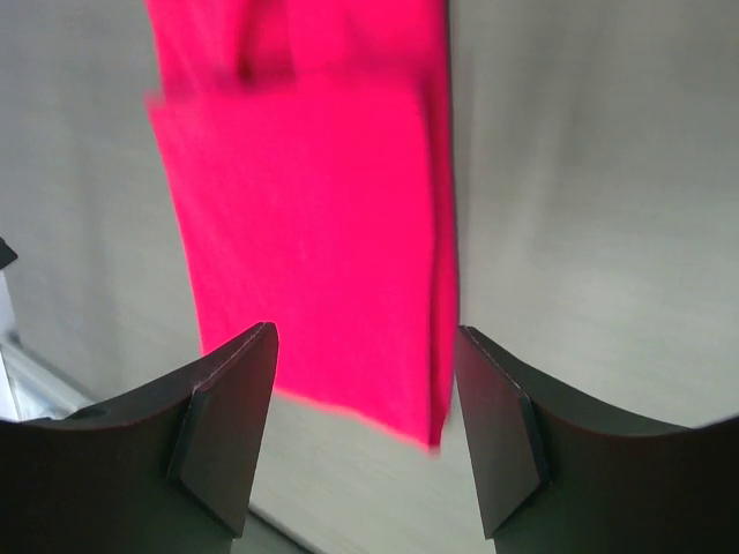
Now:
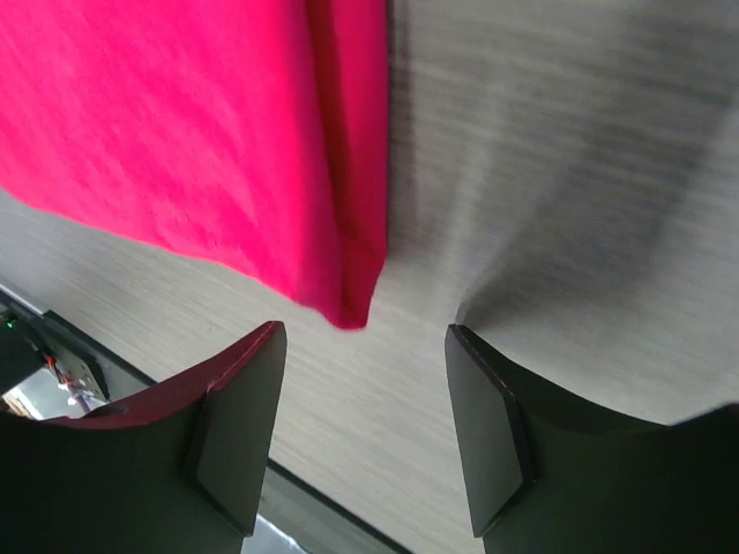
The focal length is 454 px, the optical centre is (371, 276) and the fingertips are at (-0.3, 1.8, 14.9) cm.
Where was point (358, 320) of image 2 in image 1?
[436, 444]
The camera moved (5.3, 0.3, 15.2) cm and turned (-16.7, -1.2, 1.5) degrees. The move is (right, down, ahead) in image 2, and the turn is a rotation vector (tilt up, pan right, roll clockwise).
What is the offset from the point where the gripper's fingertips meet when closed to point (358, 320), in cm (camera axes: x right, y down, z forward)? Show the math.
Same point in image 1: (436, 444)
Lens distortion: small
With the camera's turn undone = (436, 444) rotated by (16.7, 1.2, -1.5) degrees = (444, 303)
Disparity in x = 444 - 358 = 86 px
Pixels from centre = 444 - 371 = 73 px
Depth = (focal length * move right - pixels from centre * move ahead) / disparity = (454 * 5.3 - 73 * 15.2) / 86 = (2406.2 - 1109.6) / 86 = 1296.6 / 86 = 15.1 cm
Right of the camera = (x - centre x) * depth / focal length = (358 - 371) * 15.1 / 454 = -0.4 cm
Down from the camera = (y - centre y) * depth / focal length = (320 - 276) * 15.1 / 454 = 1.5 cm
From the fingertips = (right, down, depth) - fingertips = (-0.4, 1.5, 15.1) - (-0.3, 1.8, 14.9) = (-0.1, -0.3, 0.2) cm
Would the fingertips close on that exact spot? yes
